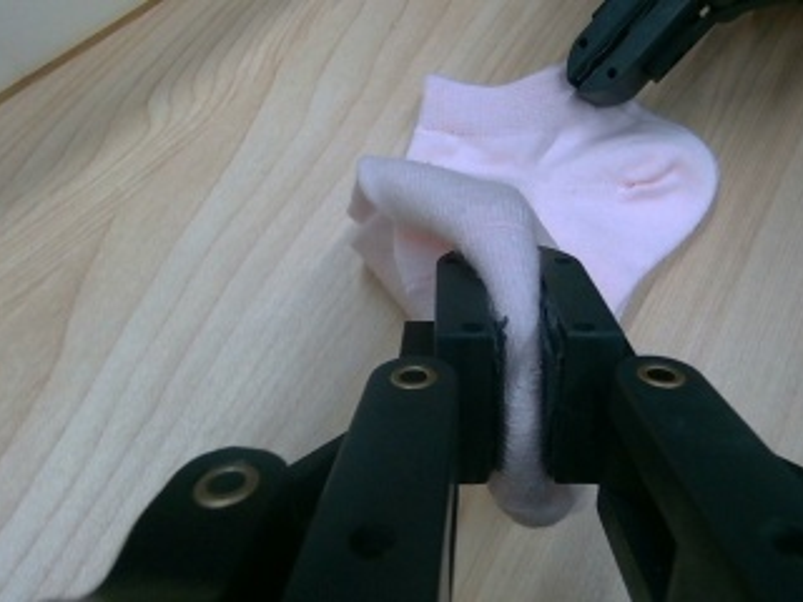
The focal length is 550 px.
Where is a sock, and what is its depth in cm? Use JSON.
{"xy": [613, 174], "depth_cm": 17.7}
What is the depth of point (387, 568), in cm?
4.8
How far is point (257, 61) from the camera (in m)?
0.20
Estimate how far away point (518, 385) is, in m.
0.09
